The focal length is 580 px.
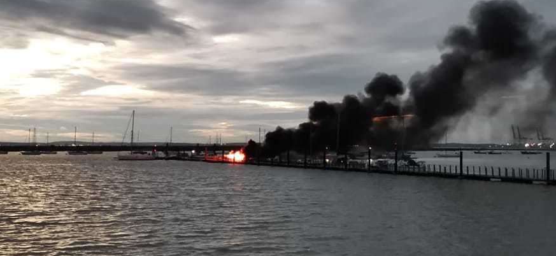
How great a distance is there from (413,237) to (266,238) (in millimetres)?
8488

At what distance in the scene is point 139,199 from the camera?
5919cm

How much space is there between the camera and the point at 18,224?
3880 centimetres

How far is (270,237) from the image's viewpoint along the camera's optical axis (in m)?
32.9

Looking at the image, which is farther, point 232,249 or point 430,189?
point 430,189

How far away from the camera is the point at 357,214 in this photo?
4566cm

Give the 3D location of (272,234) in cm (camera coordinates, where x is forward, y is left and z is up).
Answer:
(3445, 33, -626)

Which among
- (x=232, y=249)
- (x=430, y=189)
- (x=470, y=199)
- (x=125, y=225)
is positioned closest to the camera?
(x=232, y=249)

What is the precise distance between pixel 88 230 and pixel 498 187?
56.5 m

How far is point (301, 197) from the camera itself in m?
61.2

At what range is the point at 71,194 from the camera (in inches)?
2572

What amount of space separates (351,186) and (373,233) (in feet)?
145

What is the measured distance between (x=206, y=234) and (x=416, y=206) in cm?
2517

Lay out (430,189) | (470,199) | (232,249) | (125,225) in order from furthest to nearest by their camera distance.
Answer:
(430,189)
(470,199)
(125,225)
(232,249)

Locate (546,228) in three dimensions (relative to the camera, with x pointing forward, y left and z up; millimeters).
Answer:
(37311, -17274, -6494)

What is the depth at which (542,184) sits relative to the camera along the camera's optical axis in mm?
78716

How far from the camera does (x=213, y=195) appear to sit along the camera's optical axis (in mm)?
64331

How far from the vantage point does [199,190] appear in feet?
235

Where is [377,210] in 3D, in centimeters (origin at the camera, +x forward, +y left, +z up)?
(4883, -839, -692)

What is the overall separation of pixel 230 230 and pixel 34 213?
731 inches

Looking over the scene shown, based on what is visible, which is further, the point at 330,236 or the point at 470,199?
the point at 470,199

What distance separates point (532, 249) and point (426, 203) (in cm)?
2607

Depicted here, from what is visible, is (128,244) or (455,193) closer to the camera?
(128,244)
